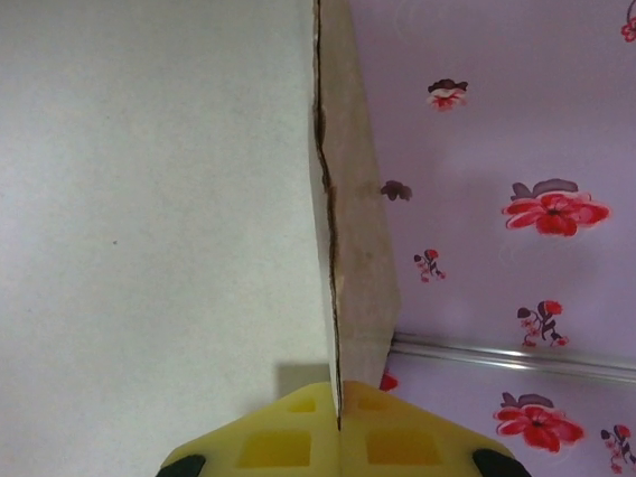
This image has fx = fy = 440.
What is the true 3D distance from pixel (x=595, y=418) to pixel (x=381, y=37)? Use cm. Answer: 59.6 centimeters
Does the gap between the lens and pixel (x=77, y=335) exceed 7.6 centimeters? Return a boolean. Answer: true
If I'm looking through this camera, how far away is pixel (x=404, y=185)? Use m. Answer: 0.578 meters
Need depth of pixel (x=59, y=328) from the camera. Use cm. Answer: 11.5 centimeters
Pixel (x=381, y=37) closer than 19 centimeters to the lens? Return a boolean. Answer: false
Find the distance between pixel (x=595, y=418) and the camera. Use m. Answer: 0.611 meters
